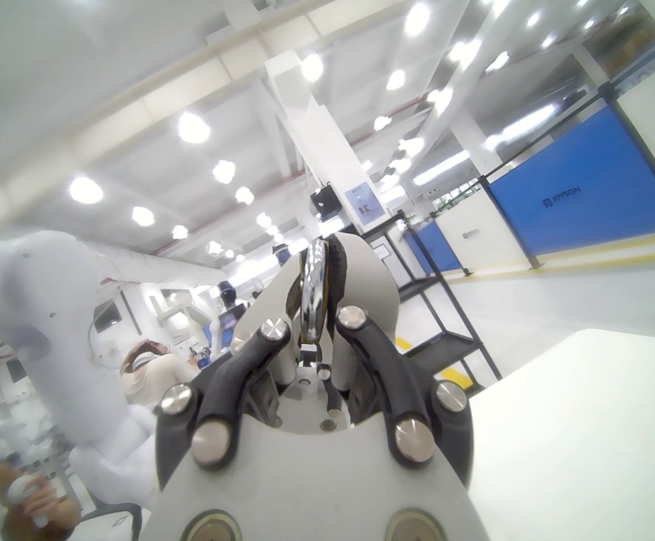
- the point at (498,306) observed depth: 2.5m
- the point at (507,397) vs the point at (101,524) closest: The point at (507,397)
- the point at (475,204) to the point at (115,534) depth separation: 2.3m
